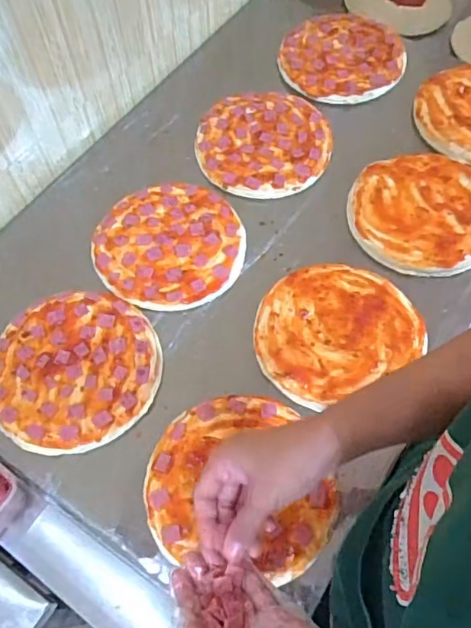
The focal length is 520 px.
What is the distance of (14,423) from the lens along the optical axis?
57.2 cm

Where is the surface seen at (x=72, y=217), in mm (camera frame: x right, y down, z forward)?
(-242, -143, 779)

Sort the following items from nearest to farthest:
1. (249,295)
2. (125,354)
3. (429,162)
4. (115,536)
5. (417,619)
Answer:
(417,619), (115,536), (125,354), (249,295), (429,162)

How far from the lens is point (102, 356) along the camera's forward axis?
24.20 inches

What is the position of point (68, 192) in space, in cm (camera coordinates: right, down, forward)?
(-25.0, -18.1, 78.8)

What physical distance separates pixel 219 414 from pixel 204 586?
0.193 metres

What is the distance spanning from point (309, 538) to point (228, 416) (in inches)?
5.96

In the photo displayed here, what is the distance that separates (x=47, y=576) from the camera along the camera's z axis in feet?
1.823

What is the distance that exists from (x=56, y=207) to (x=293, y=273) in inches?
14.52

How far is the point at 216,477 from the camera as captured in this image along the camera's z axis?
42.2 centimetres

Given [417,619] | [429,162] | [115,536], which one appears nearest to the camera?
[417,619]

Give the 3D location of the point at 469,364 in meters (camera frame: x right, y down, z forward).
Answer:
(0.168, 0.036, 0.369)

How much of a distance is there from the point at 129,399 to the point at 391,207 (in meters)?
0.430

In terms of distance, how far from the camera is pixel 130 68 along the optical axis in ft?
2.638

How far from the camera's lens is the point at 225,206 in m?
0.726

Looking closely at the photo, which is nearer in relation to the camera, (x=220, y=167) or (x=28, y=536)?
(x=28, y=536)

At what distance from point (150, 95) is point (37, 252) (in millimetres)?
326

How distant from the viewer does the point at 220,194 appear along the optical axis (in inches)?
29.37

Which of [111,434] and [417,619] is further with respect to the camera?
[111,434]

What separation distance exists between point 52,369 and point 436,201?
54.8cm

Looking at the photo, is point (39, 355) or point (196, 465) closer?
point (196, 465)

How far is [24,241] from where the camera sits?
2.389 ft

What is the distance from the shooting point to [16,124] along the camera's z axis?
68.4cm
